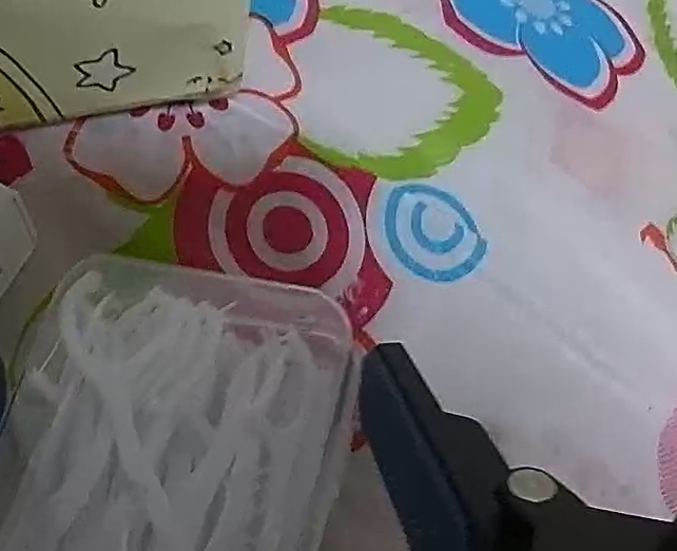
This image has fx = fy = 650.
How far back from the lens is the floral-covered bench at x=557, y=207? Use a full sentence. From the viewpoint of this photo, the floral-covered bench at x=557, y=207 is 6.8 inches away.
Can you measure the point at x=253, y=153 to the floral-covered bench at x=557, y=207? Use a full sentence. Going straight from the point at x=253, y=153 to the floral-covered bench at x=557, y=207 covers 3.3 inches.
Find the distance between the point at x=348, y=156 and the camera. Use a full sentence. The range from the camera to the point at x=348, y=156 is 6.5 inches.
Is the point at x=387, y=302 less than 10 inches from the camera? yep
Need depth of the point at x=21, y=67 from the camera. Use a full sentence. From where the picture was taken, the point at x=21, y=67 is about 4.8 inches away.
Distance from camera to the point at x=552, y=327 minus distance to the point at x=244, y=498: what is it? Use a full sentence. The depth offset of the point at x=552, y=327 relative to the point at x=244, y=498 is 1.9 inches.
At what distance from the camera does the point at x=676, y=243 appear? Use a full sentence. Relative to the camera, the point at x=676, y=243 sits at a depth of 7.0 inches.
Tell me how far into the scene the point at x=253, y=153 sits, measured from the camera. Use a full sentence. The point at x=253, y=153 has a depth from the camera of 6.3 inches.
